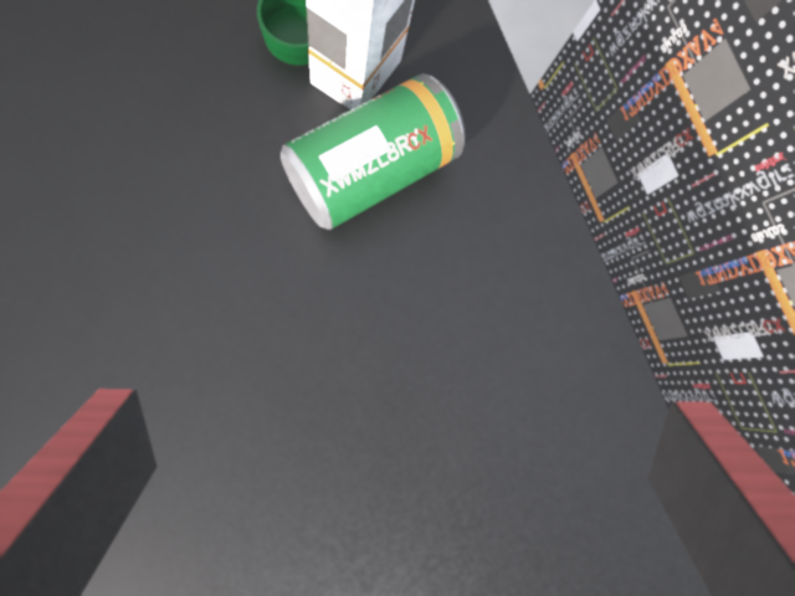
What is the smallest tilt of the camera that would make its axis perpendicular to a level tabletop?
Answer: ~12 degrees.
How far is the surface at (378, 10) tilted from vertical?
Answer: ~0 degrees.
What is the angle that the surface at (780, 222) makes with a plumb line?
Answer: ~0 degrees.
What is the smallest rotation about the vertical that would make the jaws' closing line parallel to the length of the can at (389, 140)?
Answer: ~34 degrees.
